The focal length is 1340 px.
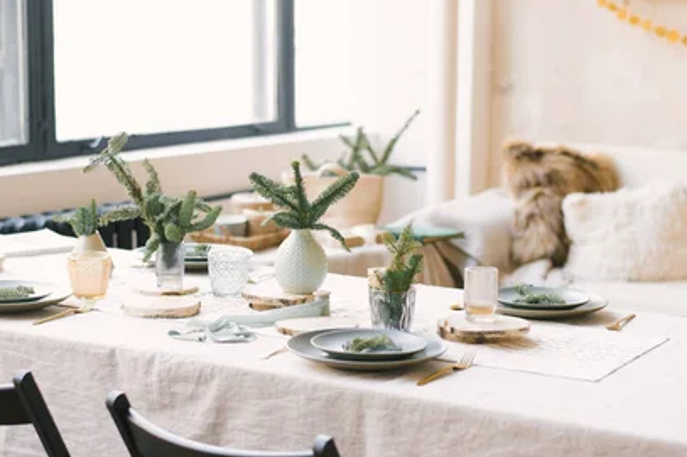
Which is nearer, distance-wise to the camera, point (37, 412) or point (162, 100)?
point (37, 412)

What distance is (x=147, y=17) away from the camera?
5.34m

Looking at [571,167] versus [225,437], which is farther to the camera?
[571,167]

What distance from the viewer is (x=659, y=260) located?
478 centimetres

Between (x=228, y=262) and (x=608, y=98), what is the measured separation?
10.3ft

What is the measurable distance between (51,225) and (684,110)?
267 cm

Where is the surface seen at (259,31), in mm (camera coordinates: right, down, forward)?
(-382, -895, 6027)

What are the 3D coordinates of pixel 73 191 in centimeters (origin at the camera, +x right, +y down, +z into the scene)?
(-96, -13, 473)

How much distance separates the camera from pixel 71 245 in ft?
12.0

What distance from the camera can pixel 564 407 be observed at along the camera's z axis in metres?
2.13

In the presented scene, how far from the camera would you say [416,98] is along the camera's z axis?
623 centimetres

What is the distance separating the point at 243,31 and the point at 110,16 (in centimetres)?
93

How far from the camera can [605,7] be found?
18.4 ft

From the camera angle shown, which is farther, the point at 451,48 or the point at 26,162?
the point at 451,48

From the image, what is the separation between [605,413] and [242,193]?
139 inches

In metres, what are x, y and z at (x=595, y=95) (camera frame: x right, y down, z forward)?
(1.07, -0.57, 5.71)

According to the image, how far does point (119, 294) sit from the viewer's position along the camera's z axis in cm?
298

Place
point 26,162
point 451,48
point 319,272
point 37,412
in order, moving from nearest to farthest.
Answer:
point 37,412, point 319,272, point 26,162, point 451,48

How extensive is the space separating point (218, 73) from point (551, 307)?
10.8 ft

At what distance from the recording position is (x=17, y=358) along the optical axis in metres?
2.60

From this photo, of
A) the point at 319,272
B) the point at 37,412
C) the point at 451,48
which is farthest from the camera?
the point at 451,48

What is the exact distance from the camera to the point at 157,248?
2972 mm

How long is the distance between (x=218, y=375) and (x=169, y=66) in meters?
3.27
